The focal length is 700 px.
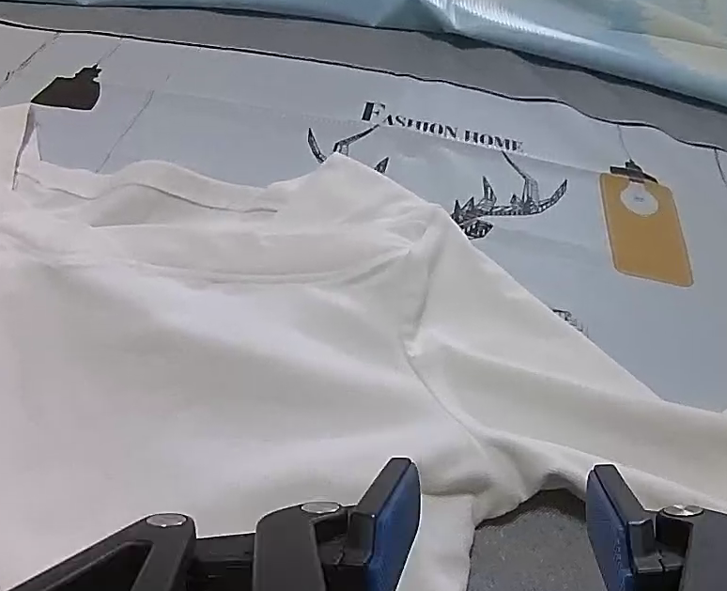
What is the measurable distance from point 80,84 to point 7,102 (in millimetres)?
62

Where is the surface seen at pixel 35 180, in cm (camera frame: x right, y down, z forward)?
(-22.1, -7.5, 42.9)

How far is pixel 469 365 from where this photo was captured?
35.9 cm

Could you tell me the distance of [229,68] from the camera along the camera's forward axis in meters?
0.546

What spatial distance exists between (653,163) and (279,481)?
1.307 feet

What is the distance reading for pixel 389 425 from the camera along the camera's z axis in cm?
32.5

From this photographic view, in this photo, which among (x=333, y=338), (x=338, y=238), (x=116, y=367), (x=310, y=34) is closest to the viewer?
(x=116, y=367)

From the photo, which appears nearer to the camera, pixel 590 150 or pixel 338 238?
pixel 338 238

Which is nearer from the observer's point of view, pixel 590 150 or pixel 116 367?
pixel 116 367

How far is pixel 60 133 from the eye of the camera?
465 millimetres

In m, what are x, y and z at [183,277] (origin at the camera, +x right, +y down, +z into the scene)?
(-0.100, -0.010, 0.382)

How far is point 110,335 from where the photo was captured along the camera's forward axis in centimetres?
33.2

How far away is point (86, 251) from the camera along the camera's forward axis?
384 mm

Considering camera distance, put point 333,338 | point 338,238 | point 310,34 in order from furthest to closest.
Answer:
1. point 310,34
2. point 338,238
3. point 333,338

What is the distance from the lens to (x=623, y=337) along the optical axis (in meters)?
0.389

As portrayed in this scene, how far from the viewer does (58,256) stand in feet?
1.226

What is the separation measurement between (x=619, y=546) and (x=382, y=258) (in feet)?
1.064

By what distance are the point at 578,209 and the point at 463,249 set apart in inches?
4.00

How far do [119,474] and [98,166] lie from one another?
234mm

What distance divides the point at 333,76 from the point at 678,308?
32.2 centimetres

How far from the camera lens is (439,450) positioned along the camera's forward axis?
31.2 centimetres

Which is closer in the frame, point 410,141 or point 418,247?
point 418,247

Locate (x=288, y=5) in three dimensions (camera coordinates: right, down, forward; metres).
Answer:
(-0.078, -0.267, 0.616)
